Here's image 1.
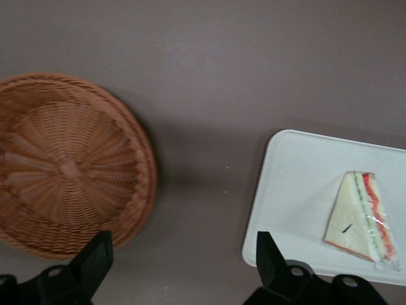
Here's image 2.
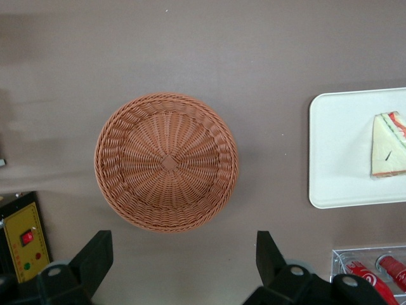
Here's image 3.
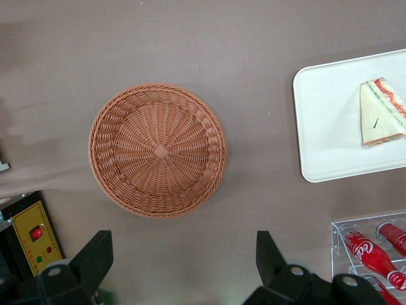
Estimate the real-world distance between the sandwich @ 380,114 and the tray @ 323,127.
Best guess: 10.9 cm.
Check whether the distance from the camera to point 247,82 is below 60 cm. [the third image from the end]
yes
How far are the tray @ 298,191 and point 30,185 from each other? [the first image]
46.0 cm or so.
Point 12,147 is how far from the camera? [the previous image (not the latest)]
Close to 54.1 cm.
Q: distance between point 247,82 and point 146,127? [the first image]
roughly 17.8 cm
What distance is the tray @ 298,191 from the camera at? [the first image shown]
43.8 cm from the camera.
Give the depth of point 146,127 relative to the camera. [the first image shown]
40.3 cm.
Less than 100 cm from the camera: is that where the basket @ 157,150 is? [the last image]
yes
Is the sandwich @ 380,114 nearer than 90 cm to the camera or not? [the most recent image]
yes
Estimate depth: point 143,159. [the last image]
I'd say 56.8 cm.
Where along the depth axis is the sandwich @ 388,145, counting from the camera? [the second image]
I'd estimate 51.4 cm.
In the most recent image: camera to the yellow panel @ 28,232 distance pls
That's 53.3 cm.
